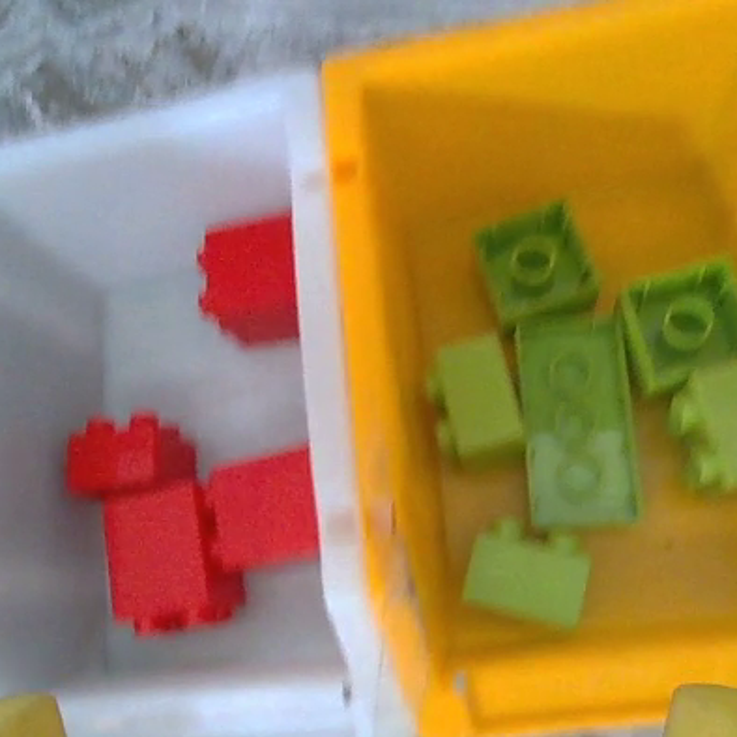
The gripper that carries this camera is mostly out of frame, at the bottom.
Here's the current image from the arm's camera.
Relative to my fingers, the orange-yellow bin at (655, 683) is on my right.
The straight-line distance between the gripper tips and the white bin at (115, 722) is 13.6 cm.
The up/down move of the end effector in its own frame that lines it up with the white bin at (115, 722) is 8.4 cm down.
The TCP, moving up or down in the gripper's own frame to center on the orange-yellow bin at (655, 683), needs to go 5.4 cm down.
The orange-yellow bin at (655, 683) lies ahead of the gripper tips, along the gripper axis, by 6.5 cm.
